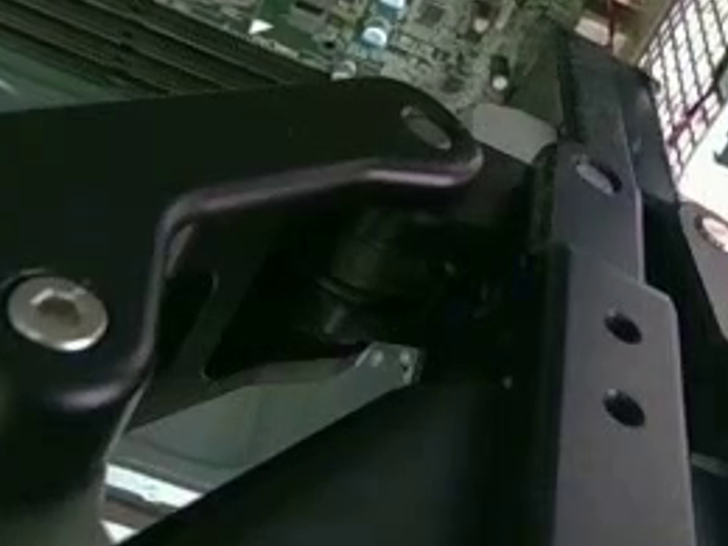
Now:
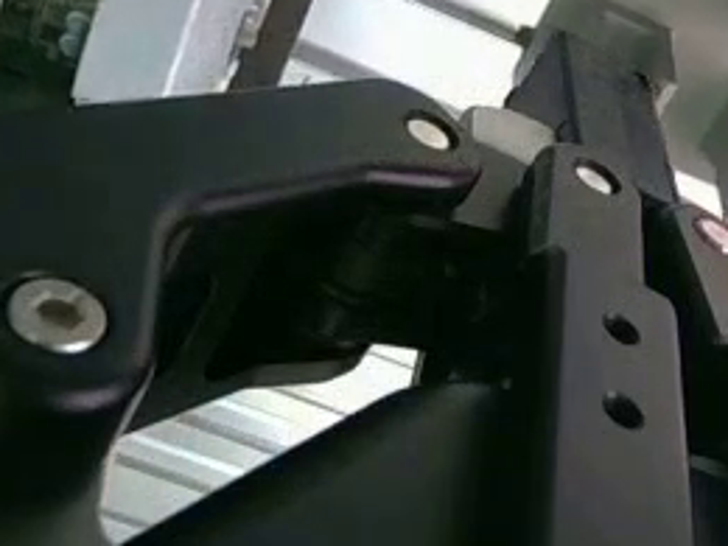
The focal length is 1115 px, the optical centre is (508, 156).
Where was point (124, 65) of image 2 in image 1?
hidden
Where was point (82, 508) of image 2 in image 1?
on the gripper
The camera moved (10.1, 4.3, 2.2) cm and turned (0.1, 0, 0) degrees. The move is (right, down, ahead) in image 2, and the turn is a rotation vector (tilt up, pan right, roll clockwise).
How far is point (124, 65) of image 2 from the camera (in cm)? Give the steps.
Match in image 1: hidden, so can't triangulate
Estimated depth ~ 20.6 cm
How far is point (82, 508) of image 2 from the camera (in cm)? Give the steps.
Match in image 1: it moves with the camera, so can't triangulate
Estimated depth ~ 7.5 cm
